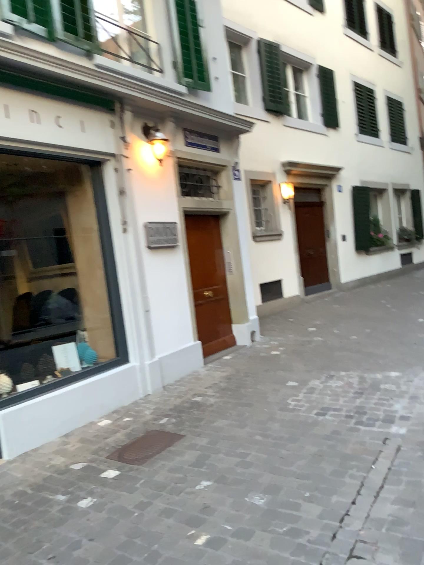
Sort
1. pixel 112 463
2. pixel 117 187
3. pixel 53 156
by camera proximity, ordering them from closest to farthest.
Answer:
pixel 112 463 → pixel 53 156 → pixel 117 187

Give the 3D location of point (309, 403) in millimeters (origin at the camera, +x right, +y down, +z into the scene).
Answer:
(823, 1071, 3939)

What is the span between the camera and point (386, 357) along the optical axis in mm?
4988

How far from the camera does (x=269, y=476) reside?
2824 millimetres

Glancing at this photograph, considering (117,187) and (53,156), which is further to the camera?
(117,187)

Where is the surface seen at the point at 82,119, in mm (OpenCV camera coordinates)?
(-1179, -1434, 4281)

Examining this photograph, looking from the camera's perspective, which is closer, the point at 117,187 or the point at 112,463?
the point at 112,463

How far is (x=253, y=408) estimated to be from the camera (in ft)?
13.1

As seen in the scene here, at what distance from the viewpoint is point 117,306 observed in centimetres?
469

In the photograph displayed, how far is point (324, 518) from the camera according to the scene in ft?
7.71

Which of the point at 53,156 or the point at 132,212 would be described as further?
the point at 132,212

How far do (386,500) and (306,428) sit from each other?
3.42 ft

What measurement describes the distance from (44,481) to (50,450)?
1.69ft

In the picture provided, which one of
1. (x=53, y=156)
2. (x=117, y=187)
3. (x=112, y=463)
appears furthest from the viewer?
(x=117, y=187)

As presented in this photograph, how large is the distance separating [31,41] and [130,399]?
10.6 ft

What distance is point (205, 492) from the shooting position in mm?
2734

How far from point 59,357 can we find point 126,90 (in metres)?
2.67

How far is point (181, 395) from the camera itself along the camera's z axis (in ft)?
14.9

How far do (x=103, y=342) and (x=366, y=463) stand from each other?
288 cm

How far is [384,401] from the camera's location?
3.82 metres

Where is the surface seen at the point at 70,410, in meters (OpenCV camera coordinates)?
(-1.20, 1.15, 4.02)

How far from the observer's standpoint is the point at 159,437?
11.8ft

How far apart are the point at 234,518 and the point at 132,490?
728mm
